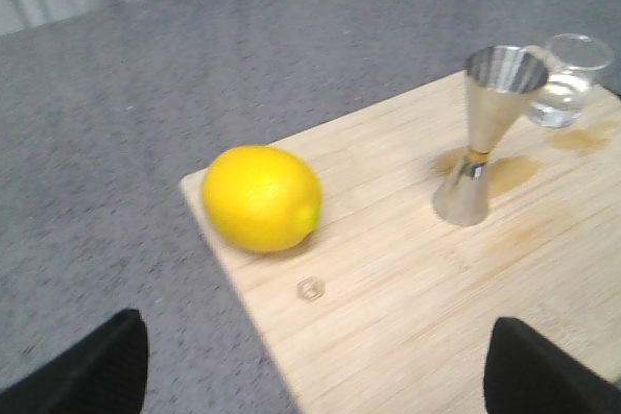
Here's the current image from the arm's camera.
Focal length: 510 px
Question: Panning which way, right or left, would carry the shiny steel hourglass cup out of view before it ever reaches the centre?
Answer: Left

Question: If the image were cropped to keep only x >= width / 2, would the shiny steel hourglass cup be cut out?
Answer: No

